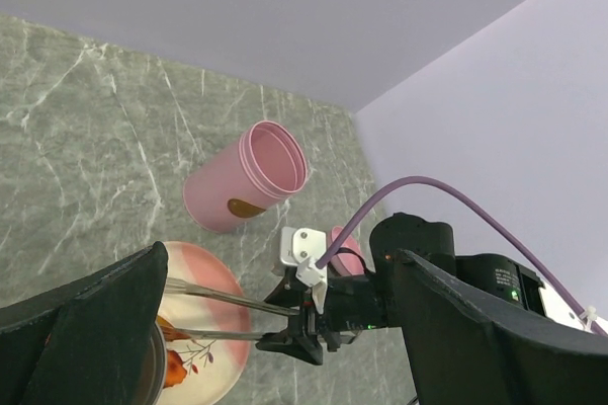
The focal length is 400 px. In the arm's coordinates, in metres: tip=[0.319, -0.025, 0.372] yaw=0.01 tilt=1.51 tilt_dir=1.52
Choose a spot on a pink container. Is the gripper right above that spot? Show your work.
Pink container: at (258, 171)
Where the gripper would land: (30, 385)
Offset right in the picture ≈ 0.133 m
Offset up in the picture ≈ 0.244 m
Picture right, in the arm's axes = (cos(yaw), sin(yaw)) = (cos(0.01), sin(0.01)) = (1.000, 0.010)
Picture up, in the arm's axes = (-sin(yaw), cos(yaw)) = (-0.010, 1.000)
Move = offset right × picture right + offset up × picture up = 0.133 × (1.000, 0.010) + 0.244 × (-0.010, 1.000) = (0.131, 0.245) m
New position = tip + move = (0.319, -0.025) + (0.131, 0.245) = (0.450, 0.220) m
Distance to move = √(0.131² + 0.245²) = 0.278 m
Lined up (within 0.02 m)? 0.278 ≥ 0.02, so no
